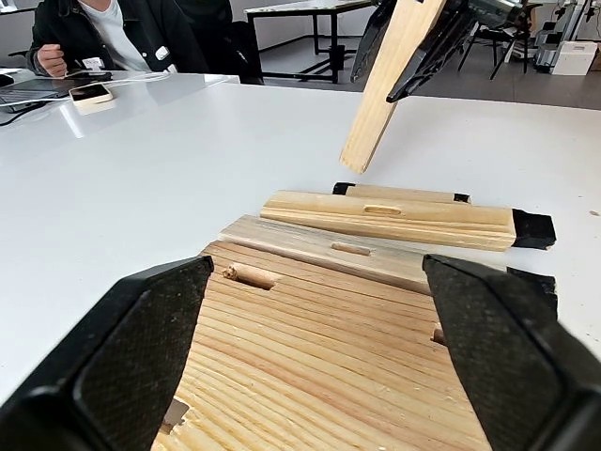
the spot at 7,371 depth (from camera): 18.1 centimeters
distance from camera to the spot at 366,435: 12.5 centimeters
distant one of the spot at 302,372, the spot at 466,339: the spot at 302,372
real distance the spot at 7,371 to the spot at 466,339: 26.6 centimeters
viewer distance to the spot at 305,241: 22.4 centimeters
